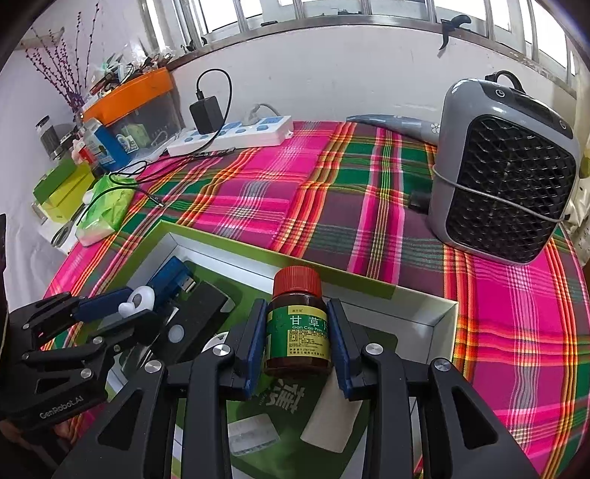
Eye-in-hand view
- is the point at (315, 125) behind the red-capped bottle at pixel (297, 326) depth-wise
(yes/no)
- yes
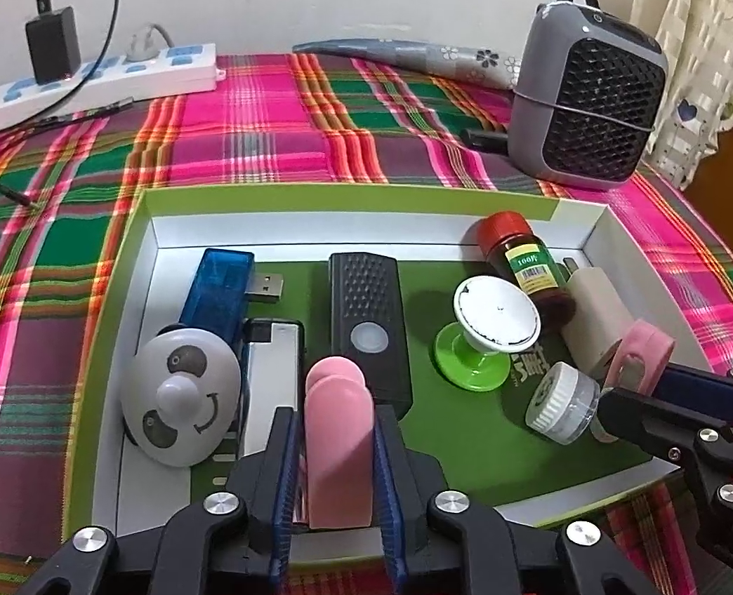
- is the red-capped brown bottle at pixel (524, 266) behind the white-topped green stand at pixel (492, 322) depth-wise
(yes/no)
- yes
